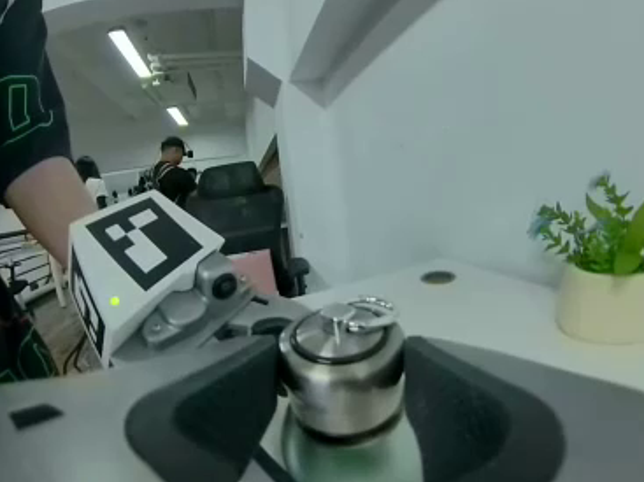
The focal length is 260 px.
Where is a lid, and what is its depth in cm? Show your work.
Location: (323, 337)
Edges: (293, 333), (385, 333)
Apparent size = 385 − 293 = 92 px
True size ≈ 4.0 cm
Depth = focal length × true size ÷ apparent size = 260 × 4.0 ÷ 92 = 11.3 cm
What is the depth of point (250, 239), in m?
1.346
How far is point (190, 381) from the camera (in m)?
0.061
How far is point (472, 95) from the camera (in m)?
0.455
